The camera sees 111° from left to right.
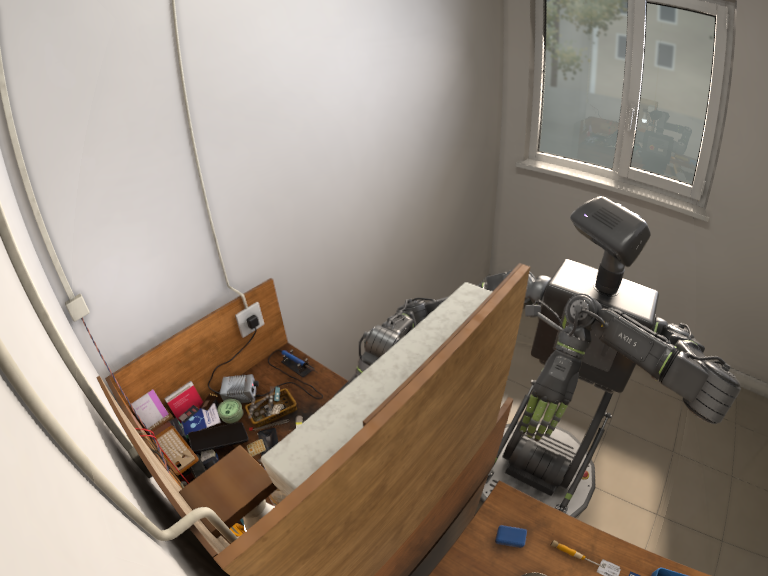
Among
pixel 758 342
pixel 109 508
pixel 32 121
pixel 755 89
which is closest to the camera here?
pixel 109 508

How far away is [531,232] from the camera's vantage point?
8.054 feet

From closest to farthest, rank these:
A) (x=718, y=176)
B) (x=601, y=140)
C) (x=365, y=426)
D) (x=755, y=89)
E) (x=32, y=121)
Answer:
(x=365, y=426) < (x=32, y=121) < (x=755, y=89) < (x=718, y=176) < (x=601, y=140)

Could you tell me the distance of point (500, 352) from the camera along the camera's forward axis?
1.724 ft

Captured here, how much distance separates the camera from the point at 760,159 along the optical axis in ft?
4.242

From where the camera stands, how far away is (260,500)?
14.58 inches

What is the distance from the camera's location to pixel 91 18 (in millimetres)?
556

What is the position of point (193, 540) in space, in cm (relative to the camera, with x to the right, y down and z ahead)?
(-24.0, 31.8, 39.0)

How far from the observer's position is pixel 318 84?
1.133 metres

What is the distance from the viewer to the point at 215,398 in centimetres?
104.7

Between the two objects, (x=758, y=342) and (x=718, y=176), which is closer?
(x=718, y=176)

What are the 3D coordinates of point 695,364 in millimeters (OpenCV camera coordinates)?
(515, 127, 508)

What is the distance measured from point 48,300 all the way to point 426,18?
1629 mm

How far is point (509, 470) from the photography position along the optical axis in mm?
1347

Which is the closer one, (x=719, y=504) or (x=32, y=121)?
(x=32, y=121)

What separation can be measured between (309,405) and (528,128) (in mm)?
2024

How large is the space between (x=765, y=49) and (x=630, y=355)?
1933mm

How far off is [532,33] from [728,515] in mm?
2760

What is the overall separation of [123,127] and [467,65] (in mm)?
1612

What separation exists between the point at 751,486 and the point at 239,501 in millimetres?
2382

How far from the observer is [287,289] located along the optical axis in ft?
4.402

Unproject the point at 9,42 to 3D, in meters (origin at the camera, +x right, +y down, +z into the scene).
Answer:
(-0.760, -0.498, 0.433)

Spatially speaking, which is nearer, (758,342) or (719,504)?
(719,504)
